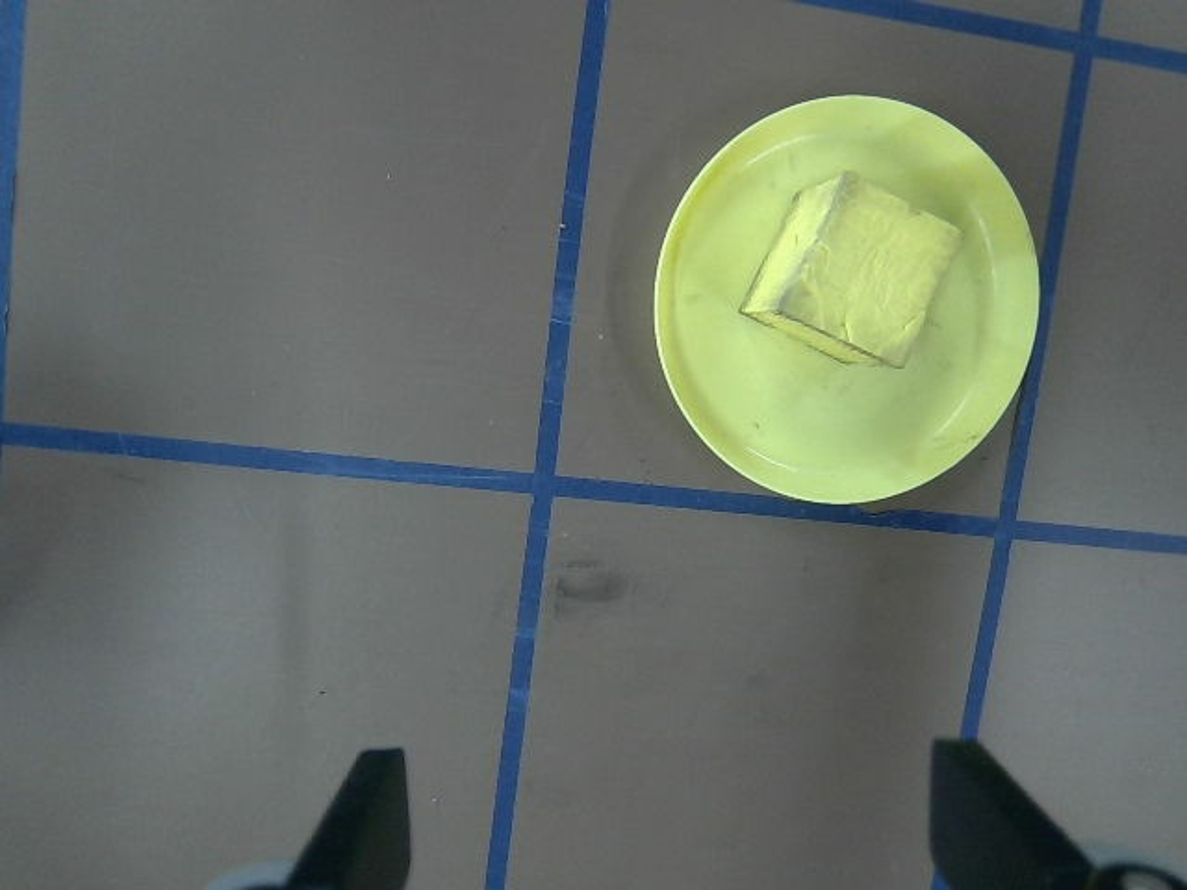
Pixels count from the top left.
Q1. After spinning the image a full circle, would the yellow block at pixel (854, 267) lie left or right of centre?
A) right
B) left
A1. A) right

Q2. Where should a robot be, right or left of the yellow block at pixel (854, 267), to push it away from the side edge of the picture it's nearest?
A) right
B) left
A2. A) right

